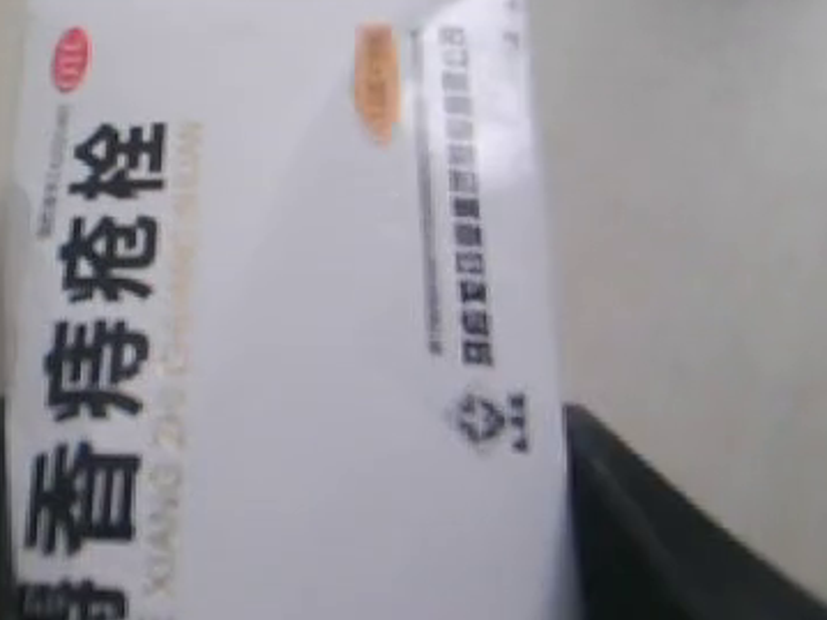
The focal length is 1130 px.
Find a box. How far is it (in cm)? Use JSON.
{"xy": [282, 416], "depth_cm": 9.8}
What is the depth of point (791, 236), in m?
0.147
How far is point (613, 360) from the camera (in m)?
0.140
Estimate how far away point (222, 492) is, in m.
0.095
